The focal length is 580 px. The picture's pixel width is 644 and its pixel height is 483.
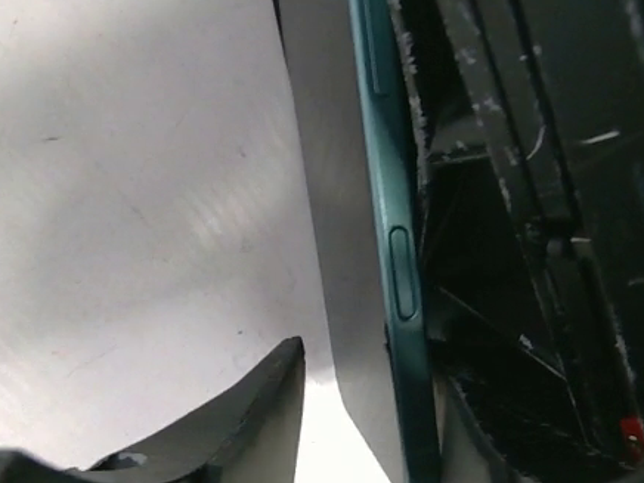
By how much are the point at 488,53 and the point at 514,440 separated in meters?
0.052

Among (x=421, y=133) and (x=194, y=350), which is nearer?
(x=421, y=133)

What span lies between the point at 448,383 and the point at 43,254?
0.111m

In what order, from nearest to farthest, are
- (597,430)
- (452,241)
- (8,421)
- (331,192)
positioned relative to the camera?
(597,430)
(452,241)
(331,192)
(8,421)

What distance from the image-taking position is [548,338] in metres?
0.093

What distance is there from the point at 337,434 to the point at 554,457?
121mm

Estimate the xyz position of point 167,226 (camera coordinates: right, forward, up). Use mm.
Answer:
(-42, 165, 4)

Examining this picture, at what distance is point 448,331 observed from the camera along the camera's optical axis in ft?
0.413

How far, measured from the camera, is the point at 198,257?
0.551 ft

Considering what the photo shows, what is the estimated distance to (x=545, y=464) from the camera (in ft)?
0.224

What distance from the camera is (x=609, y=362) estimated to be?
0.235ft

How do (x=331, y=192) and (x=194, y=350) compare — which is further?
(x=194, y=350)

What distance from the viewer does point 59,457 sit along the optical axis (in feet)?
0.531

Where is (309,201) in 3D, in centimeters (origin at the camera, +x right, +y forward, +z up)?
(-0.3, 17.3, 1.2)

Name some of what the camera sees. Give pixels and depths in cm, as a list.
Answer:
- counter (71, 188): 15.8 cm
- teal phone (387, 217): 10.3 cm

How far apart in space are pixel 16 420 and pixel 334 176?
4.29 inches

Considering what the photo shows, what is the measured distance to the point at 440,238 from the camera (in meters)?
0.111

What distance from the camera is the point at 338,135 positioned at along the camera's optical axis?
0.121 m
